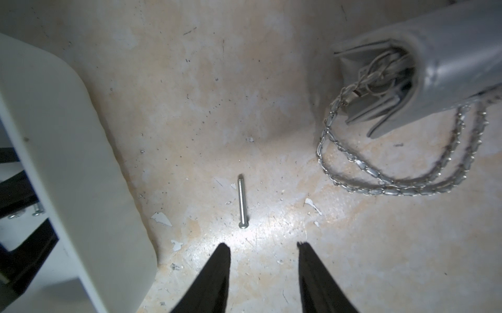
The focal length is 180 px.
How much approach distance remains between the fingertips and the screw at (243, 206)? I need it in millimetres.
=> About 62 millimetres.
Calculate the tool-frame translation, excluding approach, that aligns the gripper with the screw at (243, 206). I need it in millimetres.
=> 11 millimetres left; 25 millimetres down.
